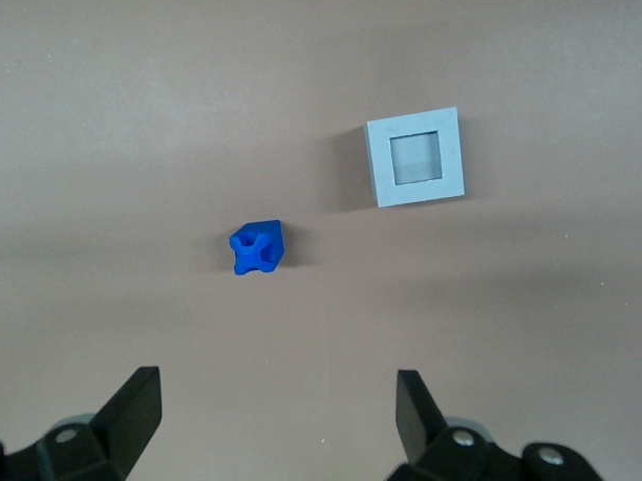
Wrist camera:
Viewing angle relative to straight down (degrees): 13
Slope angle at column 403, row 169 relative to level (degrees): 4
